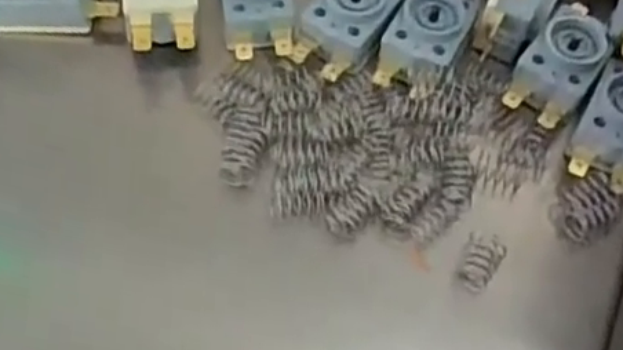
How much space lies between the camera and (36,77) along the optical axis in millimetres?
332

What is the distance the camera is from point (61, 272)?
35.7 centimetres

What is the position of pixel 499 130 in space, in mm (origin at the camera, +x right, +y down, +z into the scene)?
(70, -17, 301)

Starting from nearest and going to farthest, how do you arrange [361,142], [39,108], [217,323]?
[361,142] < [39,108] < [217,323]

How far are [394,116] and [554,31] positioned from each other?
0.225ft

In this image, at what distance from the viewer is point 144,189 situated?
35.7 cm

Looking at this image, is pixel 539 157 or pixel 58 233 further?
pixel 58 233

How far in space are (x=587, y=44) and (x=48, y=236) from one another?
23.5cm

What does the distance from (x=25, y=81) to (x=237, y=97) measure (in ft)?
0.322

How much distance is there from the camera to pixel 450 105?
0.291 meters

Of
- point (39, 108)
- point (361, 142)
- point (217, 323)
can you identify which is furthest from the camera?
point (217, 323)

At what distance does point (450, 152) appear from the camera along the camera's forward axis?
28.7cm

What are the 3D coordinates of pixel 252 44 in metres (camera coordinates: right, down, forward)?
(-0.022, -0.048, 0.303)

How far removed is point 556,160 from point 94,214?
7.73 inches

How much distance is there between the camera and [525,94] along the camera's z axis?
301 millimetres

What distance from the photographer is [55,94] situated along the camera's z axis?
0.336m

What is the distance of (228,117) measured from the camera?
289mm

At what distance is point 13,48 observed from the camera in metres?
0.328

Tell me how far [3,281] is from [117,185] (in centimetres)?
6.4

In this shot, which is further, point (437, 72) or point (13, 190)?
point (13, 190)

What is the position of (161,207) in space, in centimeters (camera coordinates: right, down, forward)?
(-6.6, 1.4, 35.7)

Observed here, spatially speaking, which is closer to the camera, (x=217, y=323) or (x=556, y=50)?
(x=556, y=50)

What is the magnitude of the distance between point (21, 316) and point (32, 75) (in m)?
0.105
